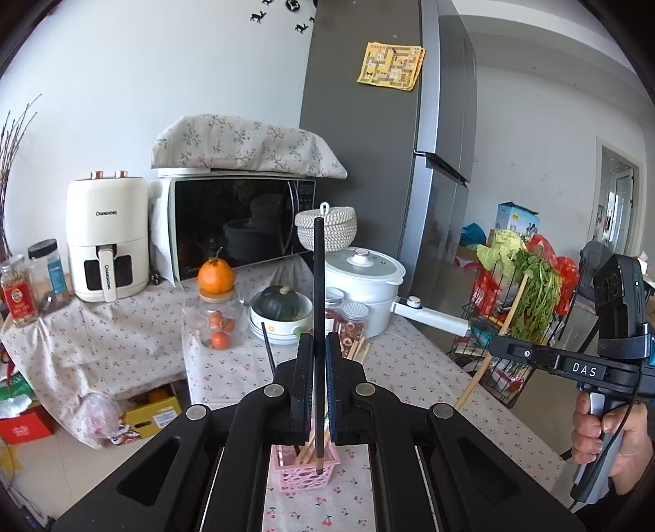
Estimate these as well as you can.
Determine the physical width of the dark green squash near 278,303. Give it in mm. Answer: 113
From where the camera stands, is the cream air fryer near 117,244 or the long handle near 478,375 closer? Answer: long handle
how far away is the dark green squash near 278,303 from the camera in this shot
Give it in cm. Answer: 57.1
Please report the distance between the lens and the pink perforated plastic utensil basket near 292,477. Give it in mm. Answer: 237
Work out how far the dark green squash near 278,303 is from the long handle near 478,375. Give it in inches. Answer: 17.9
